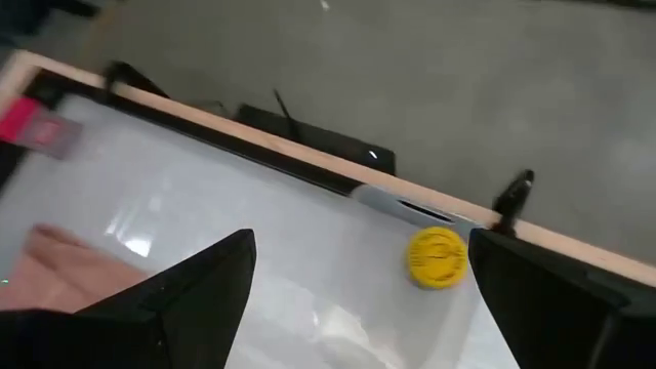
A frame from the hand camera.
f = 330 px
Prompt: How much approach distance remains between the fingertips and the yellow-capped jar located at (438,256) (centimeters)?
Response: approximately 13.4 centimeters

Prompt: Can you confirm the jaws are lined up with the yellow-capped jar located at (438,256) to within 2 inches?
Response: no

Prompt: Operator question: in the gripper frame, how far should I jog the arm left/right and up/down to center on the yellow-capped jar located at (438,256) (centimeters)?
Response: right 7.3 centimeters / down 9.1 centimeters

